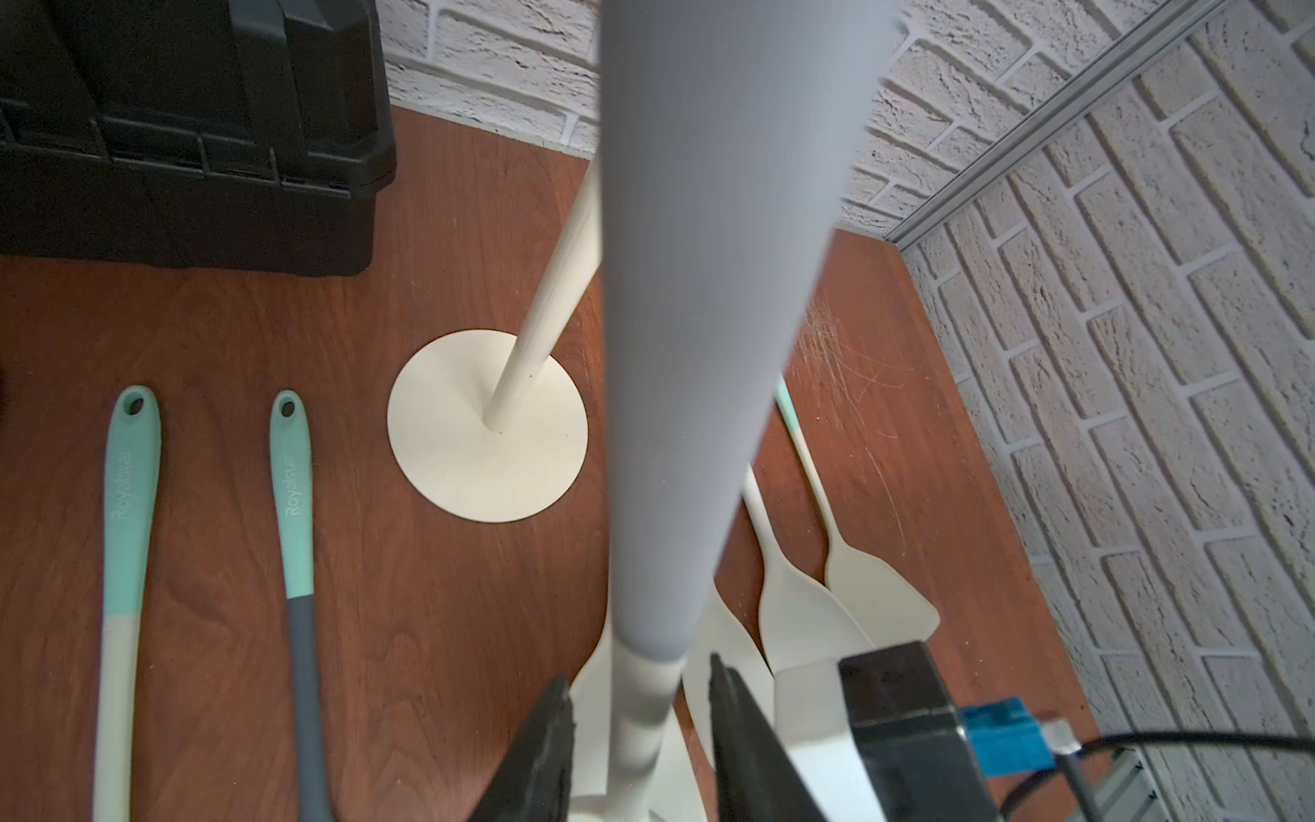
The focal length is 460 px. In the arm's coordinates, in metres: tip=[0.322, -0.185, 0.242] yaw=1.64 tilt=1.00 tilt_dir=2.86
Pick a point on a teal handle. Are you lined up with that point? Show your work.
Teal handle: at (134, 420)
Spot straight below the gripper: (471, 668)
Error right in the image ≈ -0.188 m
Error up in the image ≈ 0.112 m
Image right, in the arm's axes = (cos(yaw), sin(yaw)) = (cos(1.64), sin(1.64)) = (-0.069, 0.998)
Image up, in the arm's axes = (-sin(yaw), cos(yaw)) = (-0.998, -0.069)
Move = error right × image right + error up × image up = -0.188 × (-0.069, 0.998) + 0.112 × (-0.998, -0.069) = (-0.099, -0.195) m
Goal = tip + move = (0.322, -0.185) + (-0.099, -0.195) = (0.223, -0.380) m
Distance to move = √((-0.099)² + (-0.195)²) = 0.219 m
Lined up (within 0.02 m)? 0.219 ≥ 0.02, so no
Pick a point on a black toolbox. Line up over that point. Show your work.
Black toolbox: at (198, 127)
Spot straight below the gripper: (471, 668)
Error right in the image ≈ -0.163 m
Error up in the image ≈ 0.204 m
Image right, in the arm's axes = (cos(yaw), sin(yaw)) = (cos(1.64), sin(1.64)) = (-0.069, 0.998)
Image up, in the arm's axes = (-sin(yaw), cos(yaw)) = (-0.998, -0.069)
Move = error right × image right + error up × image up = -0.163 × (-0.069, 0.998) + 0.204 × (-0.998, -0.069) = (-0.192, -0.177) m
Goal = tip + move = (0.322, -0.185) + (-0.192, -0.177) = (0.130, -0.362) m
Distance to move = √((-0.192)² + (-0.177)²) = 0.261 m
Lined up before the move (within 0.02 m)? 0.261 ≥ 0.02, so no
